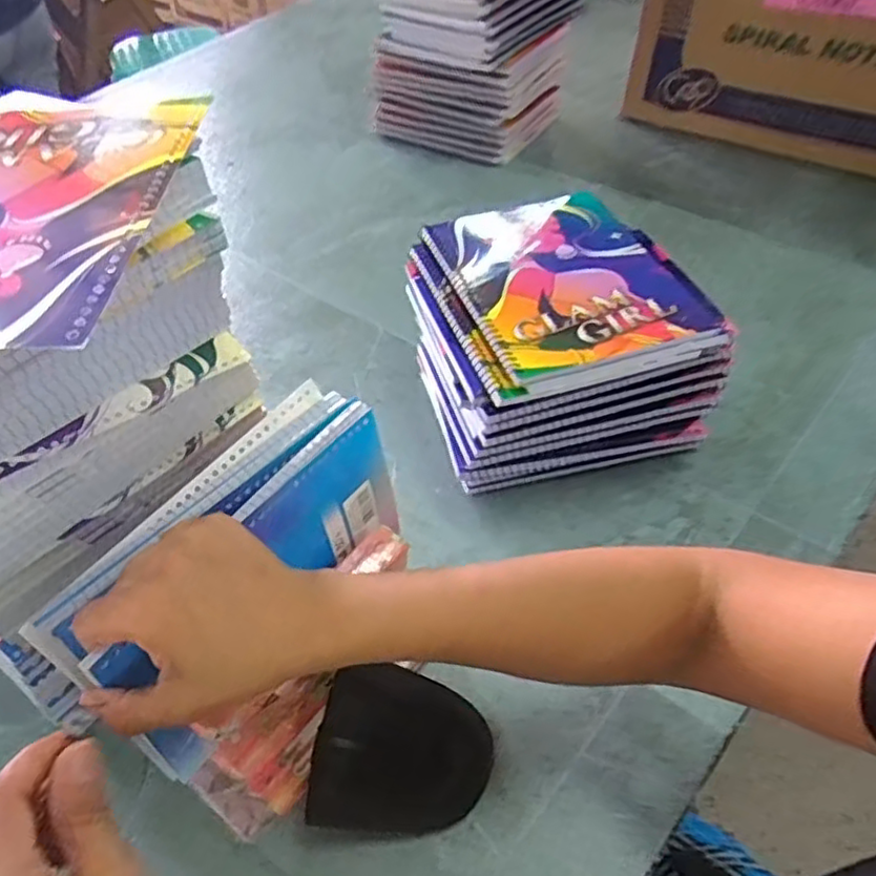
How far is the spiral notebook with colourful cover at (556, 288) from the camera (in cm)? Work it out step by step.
Edge pixels: (481, 378), (721, 311)
Actual size ≈ 18.9 cm
Size in the image = √((721 - 481)² + (378 - 311)²) = 249 px
Focal length ≈ 690 px
Depth = focal length × actual size / size in the image = 690 × 18.9 / 249 = 52.4 cm
